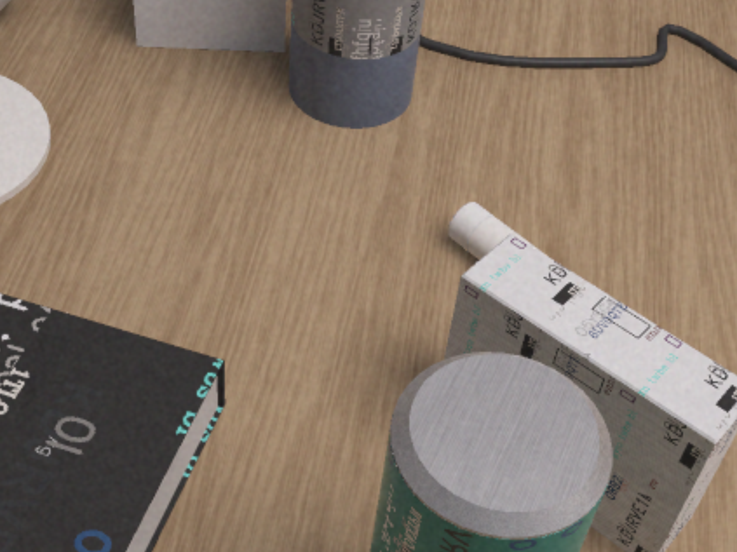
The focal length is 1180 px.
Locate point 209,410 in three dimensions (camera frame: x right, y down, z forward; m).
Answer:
(-0.057, 0.049, 0.427)

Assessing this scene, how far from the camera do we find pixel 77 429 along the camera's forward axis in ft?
1.291

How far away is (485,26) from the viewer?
0.616 metres

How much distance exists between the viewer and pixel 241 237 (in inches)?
19.61

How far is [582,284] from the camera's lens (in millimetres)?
389

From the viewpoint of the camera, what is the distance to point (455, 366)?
11.32 inches

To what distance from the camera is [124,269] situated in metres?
0.481

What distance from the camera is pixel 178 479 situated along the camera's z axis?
0.411 meters

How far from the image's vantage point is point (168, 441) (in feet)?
1.290

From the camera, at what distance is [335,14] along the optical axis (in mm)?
508

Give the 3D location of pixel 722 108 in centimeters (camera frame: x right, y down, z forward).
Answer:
(17.6, -8.3, 58.5)
